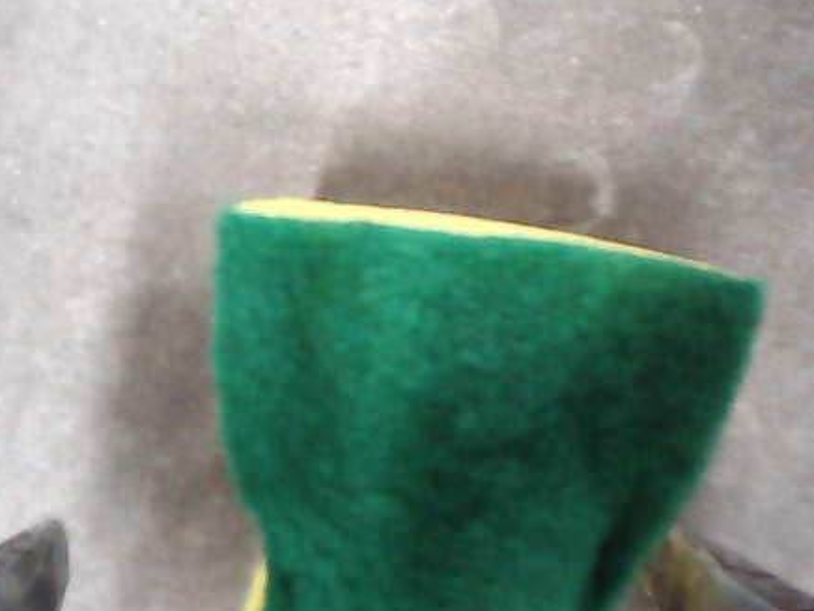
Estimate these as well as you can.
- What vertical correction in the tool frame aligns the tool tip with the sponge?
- up 3.2 cm
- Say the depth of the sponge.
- 10.3 cm
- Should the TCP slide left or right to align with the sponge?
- right
